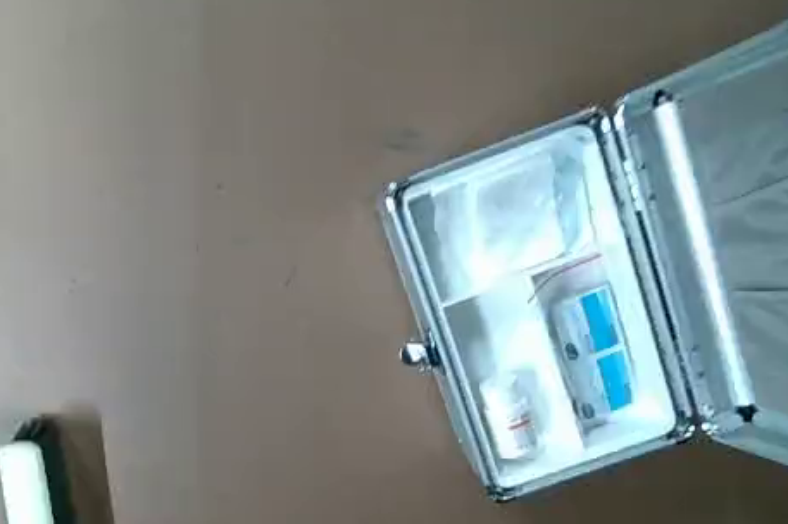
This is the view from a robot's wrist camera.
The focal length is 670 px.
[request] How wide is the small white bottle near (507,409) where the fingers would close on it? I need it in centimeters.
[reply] 3.4 cm.
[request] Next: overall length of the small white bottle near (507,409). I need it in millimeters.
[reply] 65 mm.
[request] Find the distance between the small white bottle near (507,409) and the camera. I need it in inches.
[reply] 19.7 in.
